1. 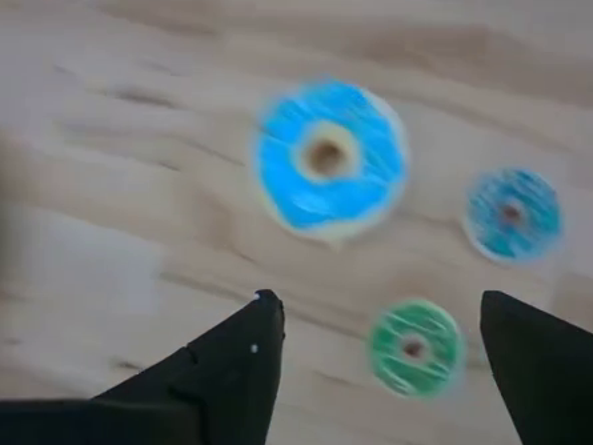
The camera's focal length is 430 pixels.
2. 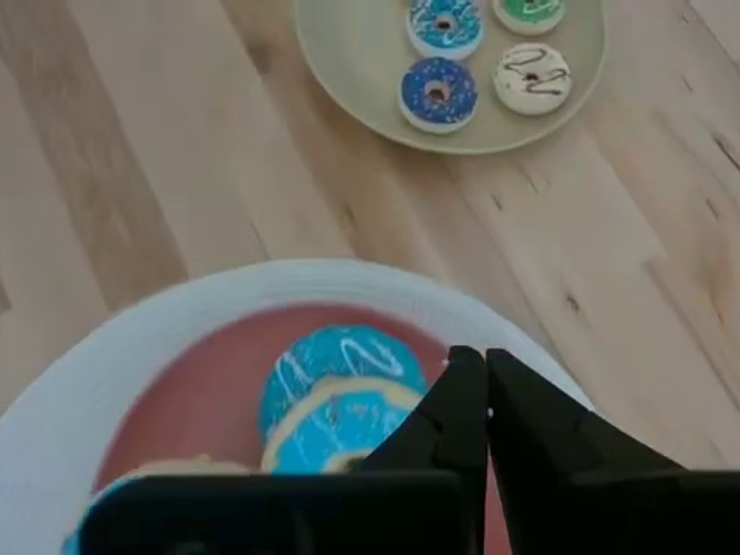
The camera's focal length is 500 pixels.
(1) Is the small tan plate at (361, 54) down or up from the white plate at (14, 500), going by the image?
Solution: up
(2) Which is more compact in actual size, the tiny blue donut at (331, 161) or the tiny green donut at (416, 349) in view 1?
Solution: the tiny green donut
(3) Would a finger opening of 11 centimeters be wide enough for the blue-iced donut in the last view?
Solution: yes
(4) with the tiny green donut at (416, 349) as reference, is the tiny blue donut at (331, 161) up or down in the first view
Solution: up
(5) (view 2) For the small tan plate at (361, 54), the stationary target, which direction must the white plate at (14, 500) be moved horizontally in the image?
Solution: right
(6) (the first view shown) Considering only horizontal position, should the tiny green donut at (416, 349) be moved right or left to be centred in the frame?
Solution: left
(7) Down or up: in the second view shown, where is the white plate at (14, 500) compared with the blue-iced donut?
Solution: down
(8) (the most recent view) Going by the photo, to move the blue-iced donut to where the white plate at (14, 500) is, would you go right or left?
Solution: left
